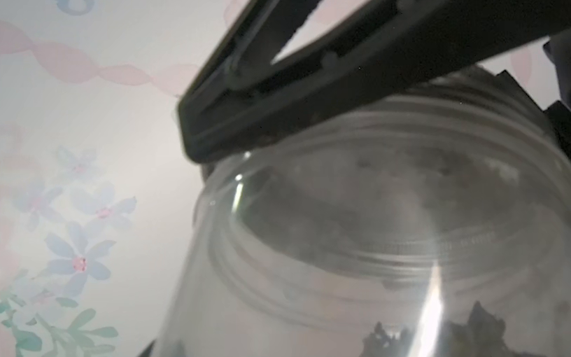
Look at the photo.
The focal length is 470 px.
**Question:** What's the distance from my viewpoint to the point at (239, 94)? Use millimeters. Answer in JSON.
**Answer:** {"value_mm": 84}

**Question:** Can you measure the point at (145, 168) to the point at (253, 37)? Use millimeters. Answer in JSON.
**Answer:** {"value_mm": 510}

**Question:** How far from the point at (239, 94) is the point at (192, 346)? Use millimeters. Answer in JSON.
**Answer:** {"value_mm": 36}

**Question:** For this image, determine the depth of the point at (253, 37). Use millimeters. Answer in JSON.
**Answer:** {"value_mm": 84}

